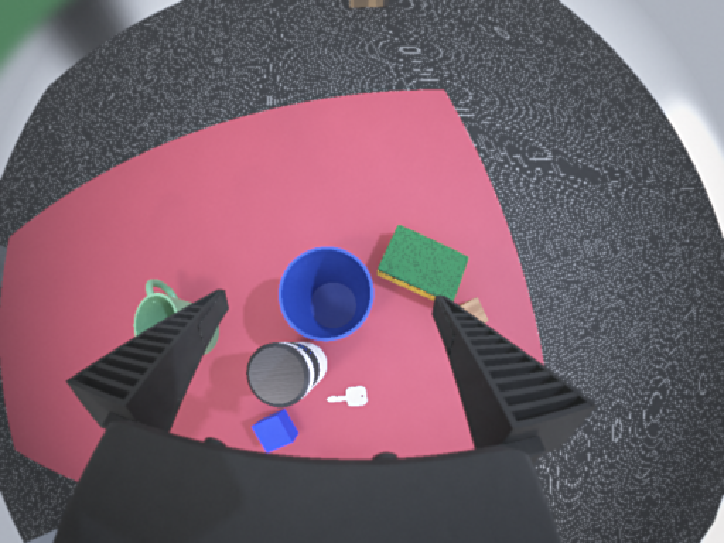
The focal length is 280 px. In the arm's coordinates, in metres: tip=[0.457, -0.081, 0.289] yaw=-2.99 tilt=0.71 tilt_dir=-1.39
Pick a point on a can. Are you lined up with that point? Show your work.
Can: pixel (284, 372)
Where the gripper would land if lowered straight down: (345, 326)
Offset right in the image ≈ -0.041 m
Offset up in the image ≈ -0.042 m
Image right, in the arm's axes = (cos(yaw), sin(yaw)) = (cos(-2.99), sin(-2.99)) = (-0.989, -0.151)
Image up, in the arm's axes = (-sin(yaw), cos(yaw)) = (0.151, -0.989)
Move = offset right × image right + offset up × image up = -0.041 × (-0.989, -0.151) + (-0.042) × (0.151, -0.989) = (0.034, 0.048) m
Goal = tip + move = (0.457, -0.081) + (0.034, 0.048) = (0.491, -0.033) m
Length of the move = √(0.034² + 0.048²) = 0.059 m
Lined up (within 0.02 m)? 0.059 ≥ 0.02, so no
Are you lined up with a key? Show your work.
Key: pixel (352, 396)
Where the gripper would land if lowered straight down: (345, 326)
Offset right in the image ≈ 0.009 m
Offset up in the image ≈ -0.084 m
Image right, in the arm's axes = (cos(yaw), sin(yaw)) = (cos(-2.99), sin(-2.99)) = (-0.989, -0.151)
Image up, in the arm's axes = (-sin(yaw), cos(yaw)) = (0.151, -0.989)
Move = offset right × image right + offset up × image up = 0.009 × (-0.989, -0.151) + (-0.084) × (0.151, -0.989) = (-0.022, 0.082) m
Goal = tip + move = (0.457, -0.081) + (-0.022, 0.082) = (0.435, 0.001) m
Length of the move = √((-0.022)² + 0.082²) = 0.085 m
Lined up (within 0.02 m)? 0.085 ≥ 0.02, so no
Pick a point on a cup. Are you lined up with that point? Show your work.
Cup: pixel (325, 293)
Where the gripper would land if lowered straight down: (345, 326)
Offset right in the image ≈ -0.026 m
Offset up in the image ≈ 0.042 m
Image right, in the arm's axes = (cos(yaw), sin(yaw)) = (cos(-2.99), sin(-2.99)) = (-0.989, -0.151)
Image up, in the arm's axes = (-sin(yaw), cos(yaw)) = (0.151, -0.989)
Move = offset right × image right + offset up × image up = -0.026 × (-0.989, -0.151) + 0.042 × (0.151, -0.989) = (0.032, -0.038) m
Goal = tip + move = (0.457, -0.081) + (0.032, -0.038) = (0.489, -0.119) m
Length of the move = √(0.032² + (-0.038)²) = 0.050 m
Lined up (within 0.02 m)? 0.050 ≥ 0.02, so no
